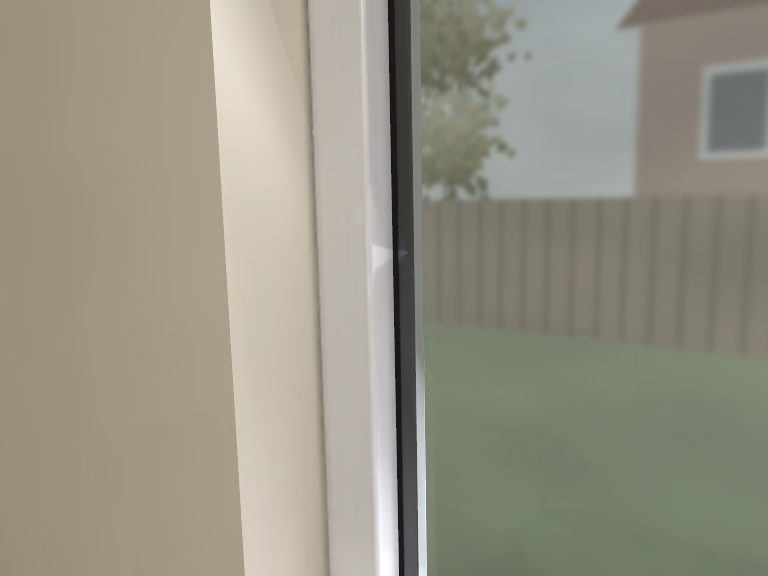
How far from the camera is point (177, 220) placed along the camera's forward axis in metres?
0.408

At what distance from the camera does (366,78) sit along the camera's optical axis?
0.412 metres

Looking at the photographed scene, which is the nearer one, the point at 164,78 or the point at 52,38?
the point at 164,78

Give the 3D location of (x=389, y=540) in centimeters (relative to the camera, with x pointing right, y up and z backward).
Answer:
(0.4, -19.6, -47.5)

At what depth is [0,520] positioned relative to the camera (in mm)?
640

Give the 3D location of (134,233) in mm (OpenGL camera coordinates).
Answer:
(-178, 39, -438)

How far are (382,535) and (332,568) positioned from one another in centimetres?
6.0

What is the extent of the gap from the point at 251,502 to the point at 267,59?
0.299 metres

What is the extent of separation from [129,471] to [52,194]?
23.0 cm

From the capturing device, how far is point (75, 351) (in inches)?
19.95

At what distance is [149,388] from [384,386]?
174 mm

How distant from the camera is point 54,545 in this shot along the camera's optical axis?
0.577m

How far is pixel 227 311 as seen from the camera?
392 millimetres

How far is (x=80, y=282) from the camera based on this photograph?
488 mm

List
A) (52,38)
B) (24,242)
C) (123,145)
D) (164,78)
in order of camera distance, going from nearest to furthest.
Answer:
1. (164,78)
2. (123,145)
3. (52,38)
4. (24,242)

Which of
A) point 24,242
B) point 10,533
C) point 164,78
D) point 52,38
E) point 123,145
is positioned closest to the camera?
point 164,78

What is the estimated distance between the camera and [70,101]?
1.513ft

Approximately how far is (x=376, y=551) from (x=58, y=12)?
46.7cm

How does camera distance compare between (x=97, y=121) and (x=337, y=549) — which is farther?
(x=337, y=549)

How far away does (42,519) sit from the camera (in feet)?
1.916

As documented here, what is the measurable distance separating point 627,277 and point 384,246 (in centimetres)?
168.6

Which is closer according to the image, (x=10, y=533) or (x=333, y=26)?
(x=333, y=26)

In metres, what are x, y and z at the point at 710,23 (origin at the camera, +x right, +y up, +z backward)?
(0.918, 0.744, -1.721)
